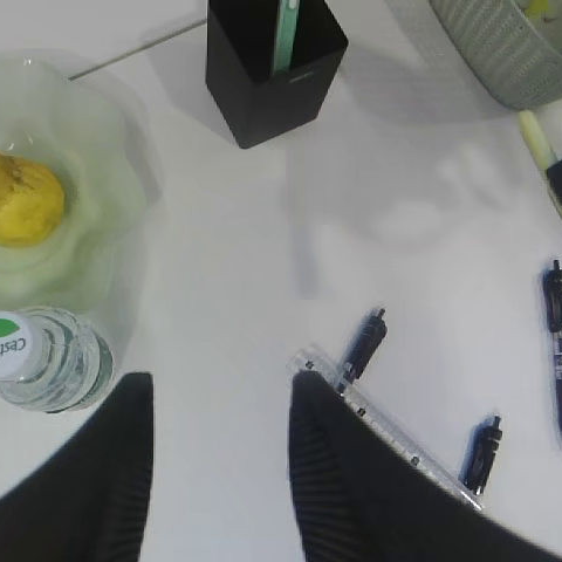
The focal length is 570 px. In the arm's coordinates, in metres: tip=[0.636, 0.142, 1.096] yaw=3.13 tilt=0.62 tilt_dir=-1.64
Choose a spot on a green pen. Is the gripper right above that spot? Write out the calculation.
Green pen: pixel (282, 40)
Going straight down, the gripper lands at: (198, 412)
Gap right in the image ≈ 0.059 m
Gap up in the image ≈ 0.270 m
Image right, in the arm's axes = (cos(yaw), sin(yaw)) = (cos(3.13), sin(3.13)) = (-1.000, 0.012)
Image up, in the arm's axes = (-sin(yaw), cos(yaw)) = (-0.012, -1.000)
Move = gap right × image right + gap up × image up = 0.059 × (-1.000, 0.012) + 0.270 × (-0.012, -1.000) = (-0.062, -0.269) m
Goal = tip + move = (0.636, 0.142) + (-0.062, -0.269) = (0.574, -0.127) m
Distance to move = √((-0.062)² + (-0.269)²) = 0.276 m
Lined up (within 0.02 m)? 0.276 ≥ 0.02, so no
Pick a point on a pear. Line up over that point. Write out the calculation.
Pear: pixel (12, 193)
Going straight down, the gripper lands at: (198, 412)
Gap right in the image ≈ -0.131 m
Gap up in the image ≈ 0.145 m
Image right, in the arm's axes = (cos(yaw), sin(yaw)) = (cos(3.13), sin(3.13)) = (-1.000, 0.012)
Image up, in the arm's axes = (-sin(yaw), cos(yaw)) = (-0.012, -1.000)
Move = gap right × image right + gap up × image up = -0.131 × (-1.000, 0.012) + 0.145 × (-0.012, -1.000) = (0.129, -0.147) m
Goal = tip + move = (0.636, 0.142) + (0.129, -0.147) = (0.765, -0.005) m
Distance to move = √(0.129² + (-0.147)²) = 0.196 m
Lined up already (within 0.02 m)? 0.196 ≥ 0.02, so no
